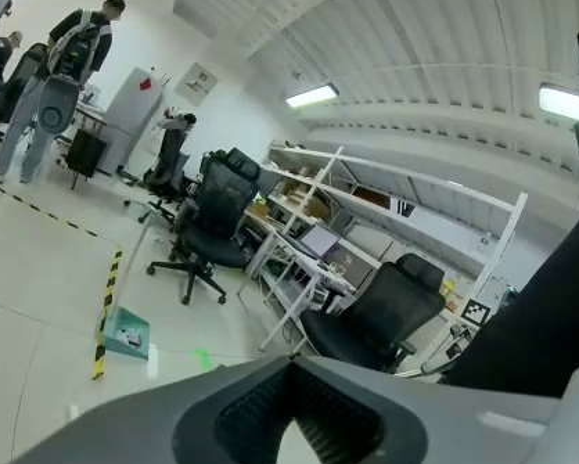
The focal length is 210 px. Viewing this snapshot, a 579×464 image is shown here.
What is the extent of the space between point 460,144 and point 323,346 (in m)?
2.79

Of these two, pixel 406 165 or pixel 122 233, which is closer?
pixel 122 233

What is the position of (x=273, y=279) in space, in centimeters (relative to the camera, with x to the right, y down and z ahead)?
(-20.0, 58.9, 256.1)

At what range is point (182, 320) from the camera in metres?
1.19

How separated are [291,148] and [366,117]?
4.291ft

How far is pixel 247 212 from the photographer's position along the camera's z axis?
2.33m

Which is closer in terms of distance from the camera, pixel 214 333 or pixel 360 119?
pixel 214 333

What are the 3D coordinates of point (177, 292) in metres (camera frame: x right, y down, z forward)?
(-0.846, 0.447, 1.419)

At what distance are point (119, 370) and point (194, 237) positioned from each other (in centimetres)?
91.3

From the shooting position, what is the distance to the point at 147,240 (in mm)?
1800

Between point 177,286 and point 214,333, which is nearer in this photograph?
point 214,333

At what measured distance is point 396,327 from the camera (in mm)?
1195

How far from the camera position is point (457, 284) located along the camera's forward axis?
153.3 centimetres

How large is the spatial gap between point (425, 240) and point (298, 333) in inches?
59.68

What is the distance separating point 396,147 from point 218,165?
2.47 meters

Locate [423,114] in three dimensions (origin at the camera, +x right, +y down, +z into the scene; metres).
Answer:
(1.595, -1.459, 2.155)

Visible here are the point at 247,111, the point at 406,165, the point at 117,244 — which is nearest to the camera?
the point at 117,244

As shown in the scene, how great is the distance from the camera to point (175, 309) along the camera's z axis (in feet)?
4.06

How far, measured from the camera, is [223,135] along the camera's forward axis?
361.2cm

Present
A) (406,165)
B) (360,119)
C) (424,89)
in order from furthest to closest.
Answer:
(360,119) → (406,165) → (424,89)

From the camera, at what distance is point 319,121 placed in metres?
4.25

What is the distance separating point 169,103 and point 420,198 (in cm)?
388.3

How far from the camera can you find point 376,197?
15.549 feet
